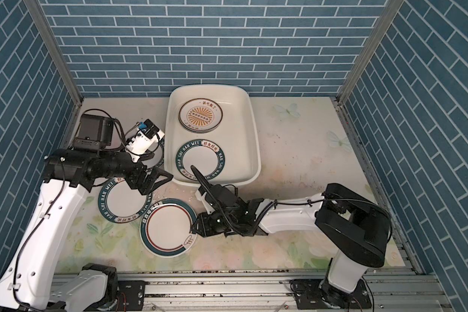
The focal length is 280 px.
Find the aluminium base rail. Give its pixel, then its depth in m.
(394, 292), 0.772 m
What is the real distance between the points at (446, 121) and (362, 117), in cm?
39.5
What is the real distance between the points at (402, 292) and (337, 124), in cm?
61.2
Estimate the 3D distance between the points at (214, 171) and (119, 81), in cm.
57.8
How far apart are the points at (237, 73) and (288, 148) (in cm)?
37.5
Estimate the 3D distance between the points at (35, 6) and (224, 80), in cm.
73.5
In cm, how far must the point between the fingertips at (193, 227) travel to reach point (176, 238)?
6.2
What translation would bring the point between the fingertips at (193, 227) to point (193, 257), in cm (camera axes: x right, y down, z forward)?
0.1, 6.9, -4.7
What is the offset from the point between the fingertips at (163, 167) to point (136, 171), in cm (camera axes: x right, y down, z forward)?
-4.4, -0.6, -9.5
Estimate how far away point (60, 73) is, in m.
1.129
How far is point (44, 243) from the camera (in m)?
0.409
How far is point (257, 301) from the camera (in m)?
0.745
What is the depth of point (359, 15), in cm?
97.8
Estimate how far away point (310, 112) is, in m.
1.212
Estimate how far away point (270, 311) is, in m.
0.735
